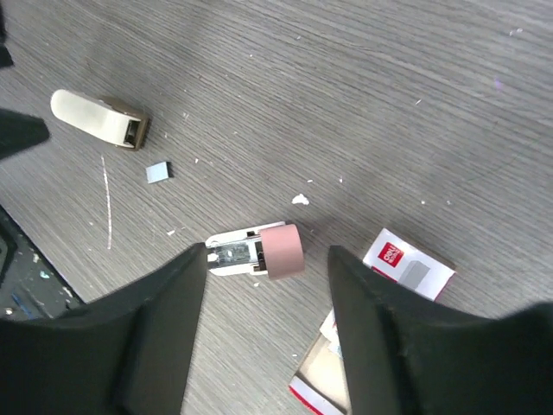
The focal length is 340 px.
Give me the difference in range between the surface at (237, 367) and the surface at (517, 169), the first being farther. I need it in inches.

From the viewpoint, the surface at (237, 367) is farther than the surface at (517, 169) by approximately 3.0 inches.

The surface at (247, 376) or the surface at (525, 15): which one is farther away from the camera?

Comparing the surface at (525, 15) and the surface at (247, 376), the more distant object is the surface at (247, 376).

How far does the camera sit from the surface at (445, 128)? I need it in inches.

From the lens, the surface at (445, 128) is about 6.6 inches away.

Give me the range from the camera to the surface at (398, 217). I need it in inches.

From where the picture was taken, the surface at (398, 217) is about 7.0 inches away.

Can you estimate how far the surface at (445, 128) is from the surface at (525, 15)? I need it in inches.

The surface at (525, 15) and the surface at (445, 128) sit about 2.2 inches from each other.

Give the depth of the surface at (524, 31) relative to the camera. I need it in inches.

The camera is separated from the surface at (524, 31) by 5.9 inches.

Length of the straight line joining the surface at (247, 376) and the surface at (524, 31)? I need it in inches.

As the crow flies, the surface at (247, 376) to the surface at (524, 31) is 9.6 inches.

